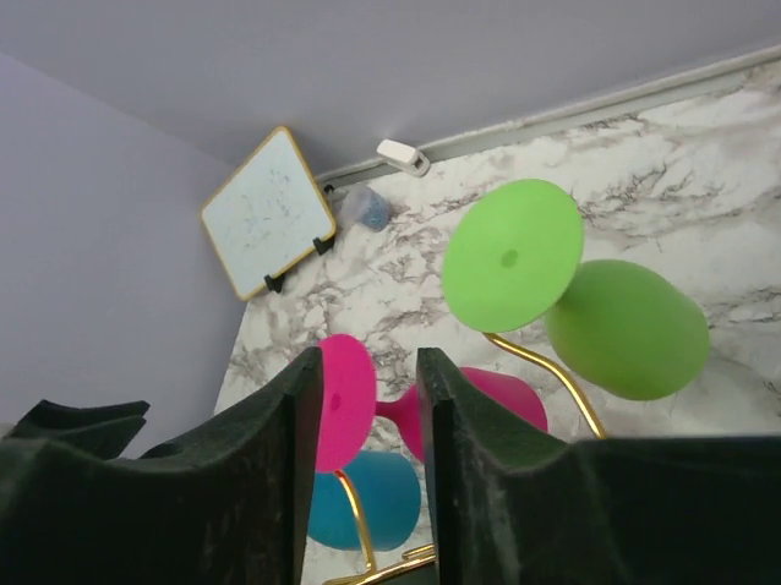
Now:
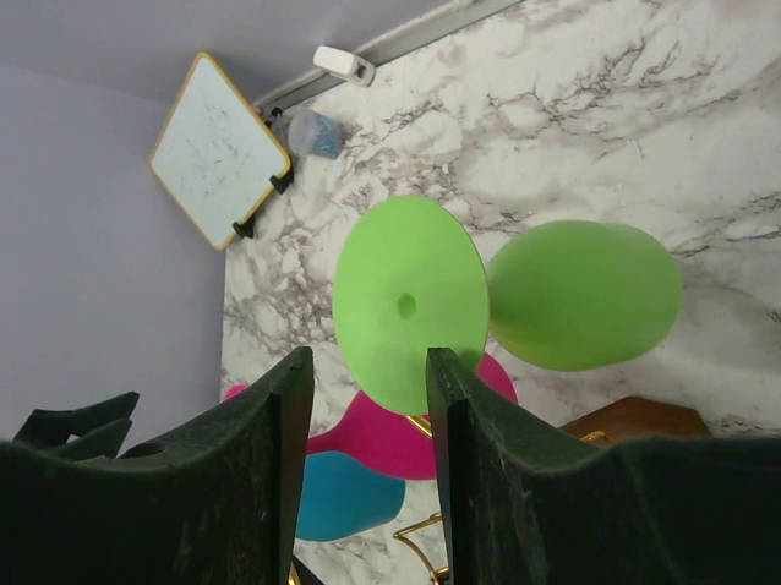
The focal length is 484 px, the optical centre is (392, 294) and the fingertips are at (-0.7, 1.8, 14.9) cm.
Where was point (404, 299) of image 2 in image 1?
[507, 253]
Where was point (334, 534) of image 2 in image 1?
[345, 539]
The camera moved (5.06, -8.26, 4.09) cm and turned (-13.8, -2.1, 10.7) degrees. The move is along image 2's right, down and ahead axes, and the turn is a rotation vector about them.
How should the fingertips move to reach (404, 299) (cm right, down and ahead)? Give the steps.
In image 1: (507, 253)
Lens distortion: small
Corrected for the turn = (507, 253) rotated by (13.8, 2.1, -10.7) degrees = (511, 106)
Parallax in y = 106 - 299 = -193 px
Pixels from centre = 106 - 294 = -188 px
Depth = (focal length · move down - pixels from centre · move ahead) / parallax = (484 · (-8.26) - (-188) · 4.09) / (-193) = (-3997.84 - (-768.92)) / (-193) = -3228.92 / (-193) = 16.7 cm
Right of the camera = (x - centre x) · depth / focal length = (404 - 392) · 16.7 / 484 = 0.4 cm
Down from the camera = (y - centre y) · depth / focal length = (299 - 294) · 16.7 / 484 = 0.2 cm
Offset = (right, down, depth) - fingertips = (0.4, 0.2, 16.7) - (-0.7, 1.8, 14.9) = (1.1, -1.6, 1.8) cm
Would the fingertips close on that exact spot? no
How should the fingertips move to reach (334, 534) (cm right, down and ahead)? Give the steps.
In image 1: (345, 539)
Lens distortion: small
Corrected for the turn = (345, 539) rotated by (13.8, 2.1, -10.7) degrees = (398, 409)
Parallax in y = 409 - 534 = -125 px
Pixels from centre = 409 - 294 = 115 px
Depth = (focal length · move down - pixels from centre · move ahead) / parallax = (484 · (-8.26) - 115 · 4.09) / (-125) = (-3997.84 - 470.35) / (-125) = -4468.19 / (-125) = 35.7 cm
Right of the camera = (x - centre x) · depth / focal length = (334 - 392) · 35.7 / 484 = -4.3 cm
Down from the camera = (y - centre y) · depth / focal length = (534 - 294) · 35.7 / 484 = 17.7 cm
Offset = (right, down, depth) - fingertips = (-4.3, 17.7, 35.7) - (-0.7, 1.8, 14.9) = (-3.6, 15.9, 20.8) cm
Would the fingertips close on that exact spot? no
